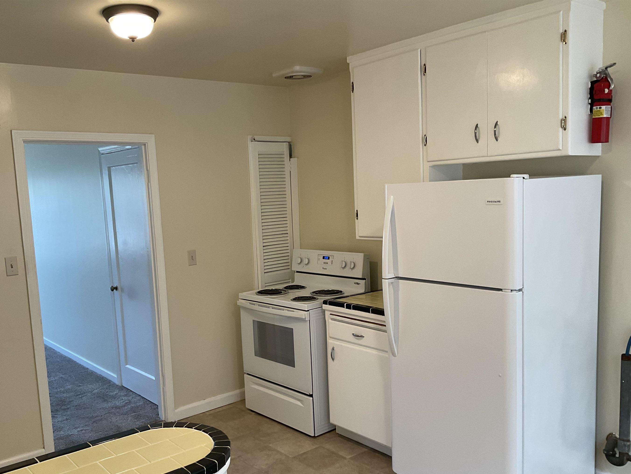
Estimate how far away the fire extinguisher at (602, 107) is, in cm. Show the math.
Opposite edges: (603, 66), (597, 143)
Actual size ≈ 37.1 cm
Size in pixels = √((603 − 597)² + (143 − 66)²) = 77 px
Focal length ≈ 600 px
Distance from the camera = focal length × actual size / size in pixels = 600 × 37.1 / 77 = 289.1 cm
